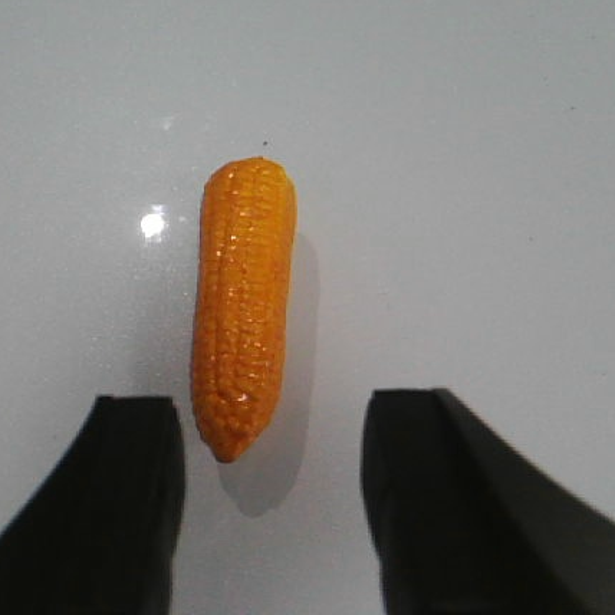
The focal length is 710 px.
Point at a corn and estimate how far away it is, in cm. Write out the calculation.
Location: (249, 201)
Opposite edges: (232, 461), (252, 158)
Apparent span = sqrt((252 - 232)^2 + (461 - 158)^2) = 304 px
Actual span ≈ 13.3 cm
Depth = focal length * actual span / apparent span = 710 * 13.3 / 304 = 31.1 cm
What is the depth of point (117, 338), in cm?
33.4
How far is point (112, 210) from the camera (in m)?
0.368
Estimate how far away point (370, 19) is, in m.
0.419
